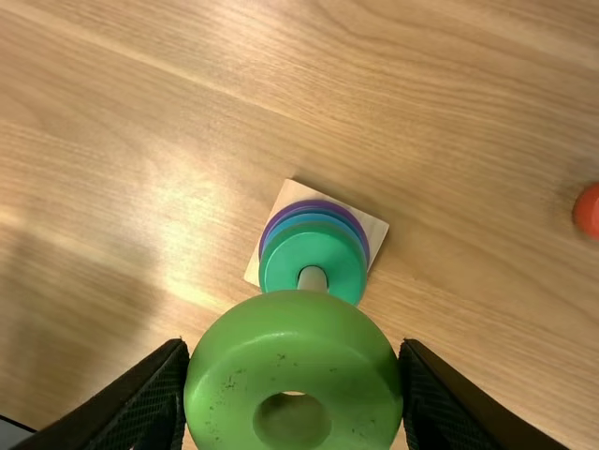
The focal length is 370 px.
Work out which of the surface at (336,191) and the surface at (22,390) is closer to the camera.

The closer one is the surface at (336,191).

Guess how far the surface at (42,118) is from the lens.

The camera is 29.2 cm from the surface at (42,118).

quick q: the surface at (83,149) farther from cam than the surface at (258,321)? Return a boolean.

true

Find the depth of the surface at (136,323).

Around 30.9 cm.

Guess how far the surface at (88,76) is from the lens.

The camera is 28.5 cm from the surface at (88,76).

